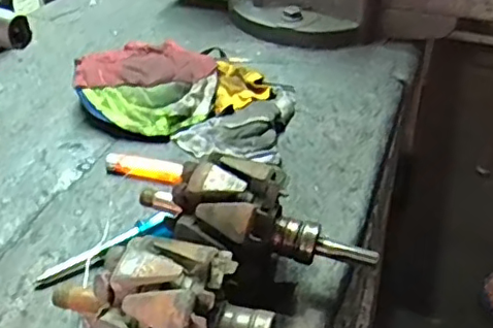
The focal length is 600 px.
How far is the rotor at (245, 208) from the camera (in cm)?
48.7
